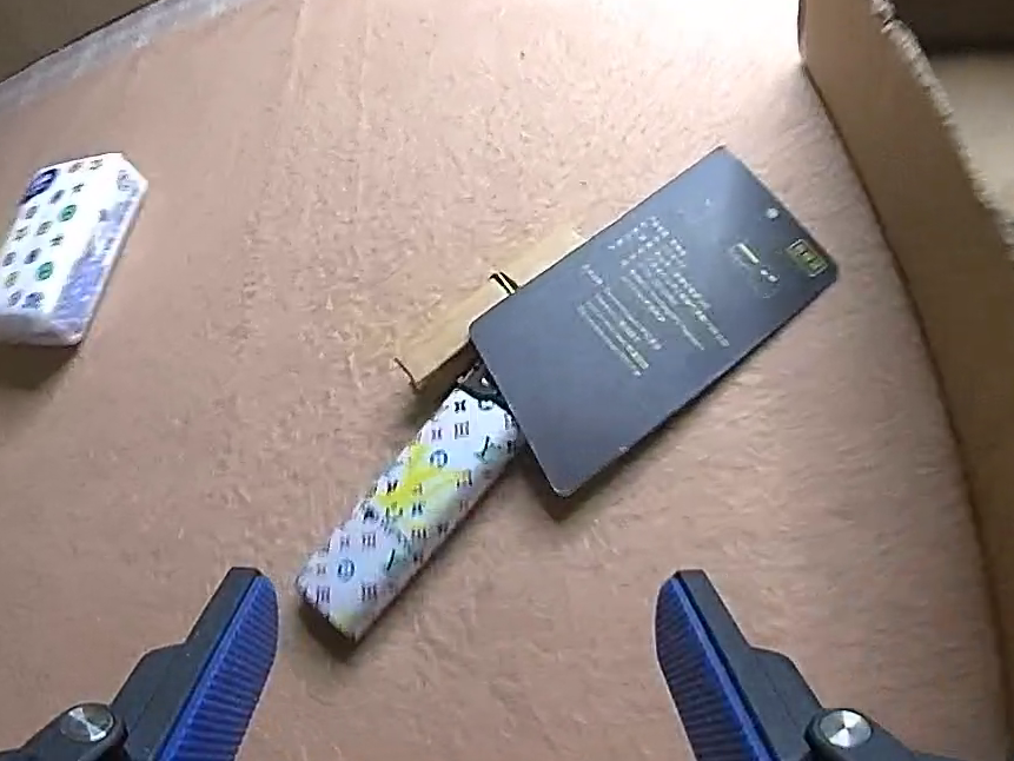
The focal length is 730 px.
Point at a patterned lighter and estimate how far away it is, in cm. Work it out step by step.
Pixel: (408, 515)
Opposite edges: (318, 620), (500, 405)
Size in pixels = sqrt((500 - 318)**2 + (620 - 405)**2) = 282 px
Physical size ~ 7.1 cm
Distance from the camera = focal length * physical size / size in pixels = 730 * 7.1 / 282 = 18.4 cm
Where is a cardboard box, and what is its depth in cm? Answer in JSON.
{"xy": [920, 144], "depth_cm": 14.0}
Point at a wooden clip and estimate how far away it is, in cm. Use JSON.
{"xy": [490, 309], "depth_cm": 19.2}
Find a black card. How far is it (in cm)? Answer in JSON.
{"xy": [655, 315], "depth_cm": 18.4}
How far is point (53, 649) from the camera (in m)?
0.203
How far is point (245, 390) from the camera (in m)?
0.220
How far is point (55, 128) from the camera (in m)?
0.330
